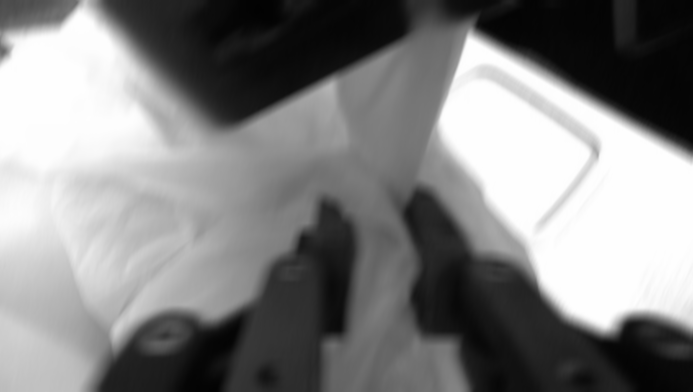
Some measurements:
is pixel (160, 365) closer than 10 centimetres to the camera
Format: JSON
{"result": true}
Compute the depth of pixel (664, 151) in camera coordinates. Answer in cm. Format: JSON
{"result_cm": 33.5}
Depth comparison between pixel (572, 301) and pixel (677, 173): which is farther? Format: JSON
{"result": "pixel (677, 173)"}
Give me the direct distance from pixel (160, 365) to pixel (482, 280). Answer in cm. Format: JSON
{"result_cm": 5.8}
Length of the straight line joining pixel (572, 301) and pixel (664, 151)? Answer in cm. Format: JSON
{"result_cm": 19.7}
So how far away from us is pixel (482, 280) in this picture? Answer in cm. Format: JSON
{"result_cm": 6.9}
